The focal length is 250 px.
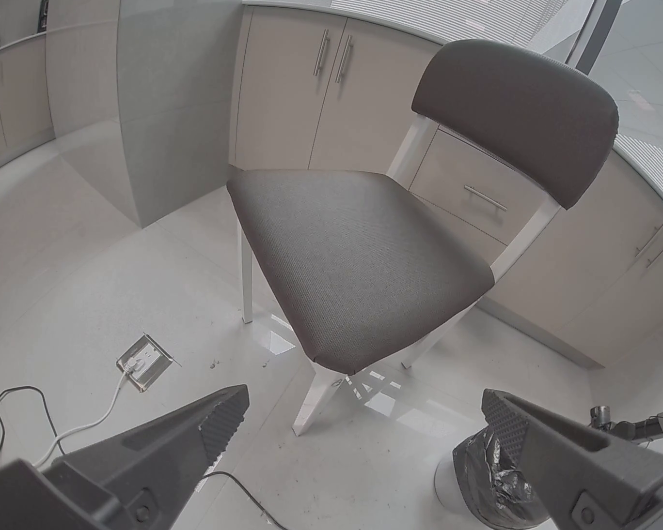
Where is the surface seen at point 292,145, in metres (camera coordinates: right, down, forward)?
(-0.156, -0.452, 0.899)

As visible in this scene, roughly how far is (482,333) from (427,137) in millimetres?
766

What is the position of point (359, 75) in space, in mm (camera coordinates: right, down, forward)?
(72, -579, 649)

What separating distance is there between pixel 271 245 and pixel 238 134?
91.8cm

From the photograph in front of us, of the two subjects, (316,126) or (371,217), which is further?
(316,126)

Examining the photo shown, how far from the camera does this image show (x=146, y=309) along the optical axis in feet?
2.123

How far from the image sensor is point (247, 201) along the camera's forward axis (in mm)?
349

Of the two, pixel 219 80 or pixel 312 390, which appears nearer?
pixel 312 390

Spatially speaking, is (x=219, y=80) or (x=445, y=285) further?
(x=219, y=80)

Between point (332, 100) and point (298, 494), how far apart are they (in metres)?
1.083

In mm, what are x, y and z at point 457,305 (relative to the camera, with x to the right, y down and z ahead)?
(173, 57, 317)

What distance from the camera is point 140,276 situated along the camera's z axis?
0.714 meters

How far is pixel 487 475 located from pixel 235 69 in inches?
54.88

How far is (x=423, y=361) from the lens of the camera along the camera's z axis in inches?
29.06

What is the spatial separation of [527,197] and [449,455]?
0.789 metres

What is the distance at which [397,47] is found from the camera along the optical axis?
55.5 centimetres

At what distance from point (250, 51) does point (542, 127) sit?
95.5cm

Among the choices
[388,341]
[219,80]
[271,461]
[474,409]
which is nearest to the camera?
[388,341]

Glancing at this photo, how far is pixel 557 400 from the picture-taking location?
0.686 meters

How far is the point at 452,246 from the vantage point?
0.407m

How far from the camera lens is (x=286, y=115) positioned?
32.85 inches

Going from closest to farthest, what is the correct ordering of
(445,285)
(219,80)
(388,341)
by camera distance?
(388,341) → (445,285) → (219,80)

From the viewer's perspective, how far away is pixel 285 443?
502 millimetres
